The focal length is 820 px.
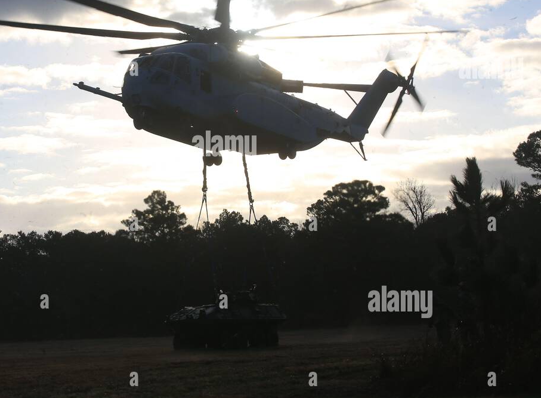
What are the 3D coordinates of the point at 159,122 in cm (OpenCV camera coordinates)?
(-285, -196, 2079)

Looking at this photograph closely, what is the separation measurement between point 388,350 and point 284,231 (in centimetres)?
4088

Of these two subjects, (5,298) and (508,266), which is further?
(5,298)

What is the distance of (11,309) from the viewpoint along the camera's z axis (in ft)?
186

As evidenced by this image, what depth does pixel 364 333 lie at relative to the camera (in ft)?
154

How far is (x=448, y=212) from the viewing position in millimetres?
67999

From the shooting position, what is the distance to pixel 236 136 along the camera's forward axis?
75.0 feet

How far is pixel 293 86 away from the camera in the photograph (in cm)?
2424

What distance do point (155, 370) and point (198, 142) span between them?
21.9 feet

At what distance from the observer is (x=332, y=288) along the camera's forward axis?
5903 centimetres

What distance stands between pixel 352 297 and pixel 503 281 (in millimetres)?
40606

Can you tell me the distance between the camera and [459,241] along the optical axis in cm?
1895

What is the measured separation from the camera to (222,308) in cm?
3337

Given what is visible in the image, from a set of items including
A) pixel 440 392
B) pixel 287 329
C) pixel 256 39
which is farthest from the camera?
pixel 287 329

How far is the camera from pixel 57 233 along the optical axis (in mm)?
65549

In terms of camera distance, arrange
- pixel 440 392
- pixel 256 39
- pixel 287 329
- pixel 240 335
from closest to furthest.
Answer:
pixel 440 392 < pixel 256 39 < pixel 240 335 < pixel 287 329

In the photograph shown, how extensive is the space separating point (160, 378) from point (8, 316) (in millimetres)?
38551

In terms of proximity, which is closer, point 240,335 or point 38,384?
point 38,384

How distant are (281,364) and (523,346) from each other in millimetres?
7861

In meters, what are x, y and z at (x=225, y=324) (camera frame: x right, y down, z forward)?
(-1.86, 5.13, 33.55)

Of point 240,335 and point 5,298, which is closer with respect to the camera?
point 240,335

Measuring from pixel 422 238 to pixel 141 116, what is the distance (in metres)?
45.3

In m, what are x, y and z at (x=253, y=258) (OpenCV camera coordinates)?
(-1.11, 3.93, 53.98)
